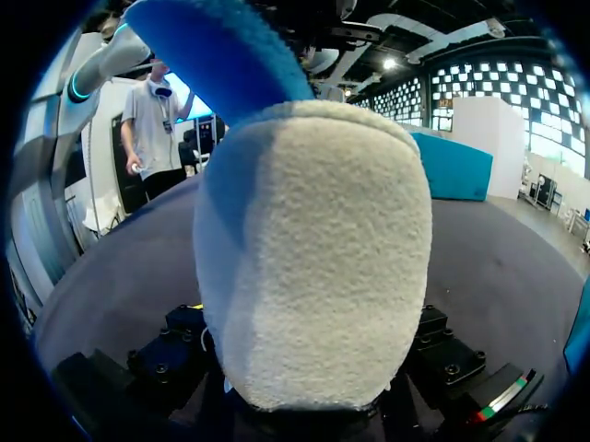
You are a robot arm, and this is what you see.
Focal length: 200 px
further back: the surface at 171,239 or the surface at 291,191 ... The surface at 171,239.
the surface at 368,83 camera range ... 552.9 centimetres.
depth reading for the surface at 338,348 ... 4.3 centimetres.
d_depth(the surface at 402,85, the surface at 190,140) ... 171.6 centimetres.
the surface at 430,269 camera range ... 16.9 centimetres.
measured distance the surface at 402,85 to the surface at 430,269 ... 785.8 centimetres.
